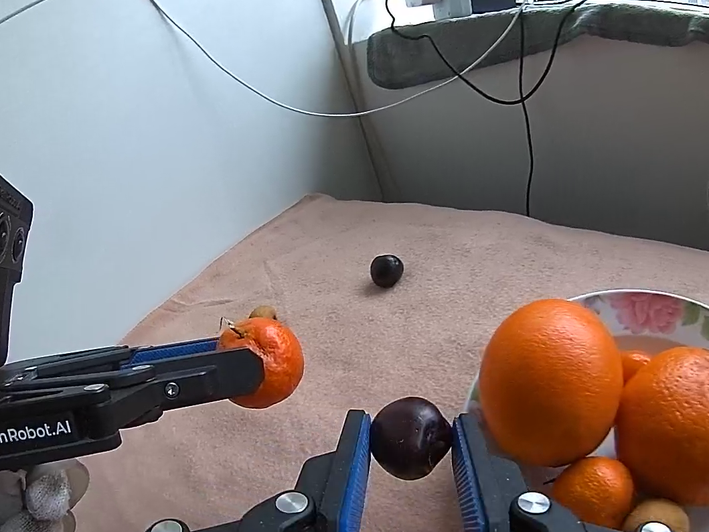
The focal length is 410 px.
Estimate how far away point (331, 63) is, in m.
0.507
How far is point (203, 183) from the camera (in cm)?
41.2
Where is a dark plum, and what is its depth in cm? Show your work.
Position in the image: (409, 430)
Endpoints: (381, 465), (437, 408)
Span in the image = √((437 − 381)² + (465 − 408)²) = 80 px
True span ≈ 2.3 cm
Distance = focal length × true span / span in the image = 410 × 2.3 / 80 = 11.8 cm
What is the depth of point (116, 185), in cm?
32.6
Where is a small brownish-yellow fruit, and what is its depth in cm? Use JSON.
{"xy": [665, 512], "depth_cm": 12.1}
